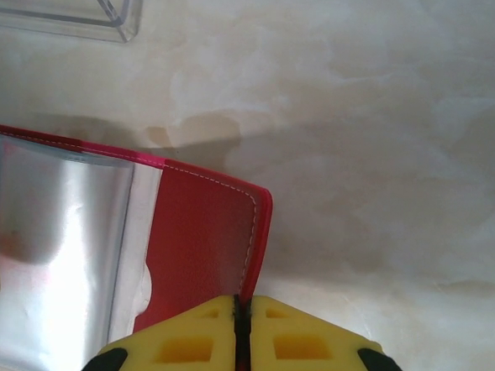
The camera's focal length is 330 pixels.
Input: Fingertips to the red card holder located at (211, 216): how far in mm?
Output: 42 millimetres
